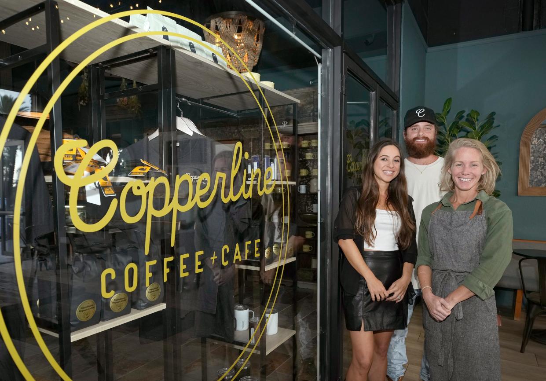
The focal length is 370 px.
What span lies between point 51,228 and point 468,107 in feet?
17.3

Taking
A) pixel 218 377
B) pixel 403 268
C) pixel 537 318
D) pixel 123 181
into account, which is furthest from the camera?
pixel 537 318

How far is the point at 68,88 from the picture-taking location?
2.97 feet

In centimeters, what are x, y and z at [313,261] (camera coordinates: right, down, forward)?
(25, 43, 222)

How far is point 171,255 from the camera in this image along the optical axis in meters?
1.21

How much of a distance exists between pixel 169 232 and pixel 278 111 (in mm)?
914

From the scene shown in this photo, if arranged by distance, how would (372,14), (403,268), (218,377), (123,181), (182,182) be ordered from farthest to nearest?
(372,14), (403,268), (218,377), (182,182), (123,181)

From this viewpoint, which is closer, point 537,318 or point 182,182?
point 182,182

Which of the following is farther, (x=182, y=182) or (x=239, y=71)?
(x=239, y=71)

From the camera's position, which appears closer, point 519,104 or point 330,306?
point 330,306

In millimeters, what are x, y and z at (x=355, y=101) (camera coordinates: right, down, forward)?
(581, -629, 2592)

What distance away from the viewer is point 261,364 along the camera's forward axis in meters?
1.77

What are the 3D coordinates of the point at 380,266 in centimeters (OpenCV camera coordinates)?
(57, 40, 195)

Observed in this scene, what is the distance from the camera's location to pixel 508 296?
459 centimetres

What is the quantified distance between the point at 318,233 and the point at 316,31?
3.78ft

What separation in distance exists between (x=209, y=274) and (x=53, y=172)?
700 mm

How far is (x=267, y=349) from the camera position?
6.03 ft

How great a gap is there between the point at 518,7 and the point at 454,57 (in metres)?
0.91

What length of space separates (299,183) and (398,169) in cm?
55

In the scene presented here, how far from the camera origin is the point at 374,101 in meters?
2.99

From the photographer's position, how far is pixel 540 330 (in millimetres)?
3604

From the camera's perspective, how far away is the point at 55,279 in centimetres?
89

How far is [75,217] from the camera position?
35.9 inches
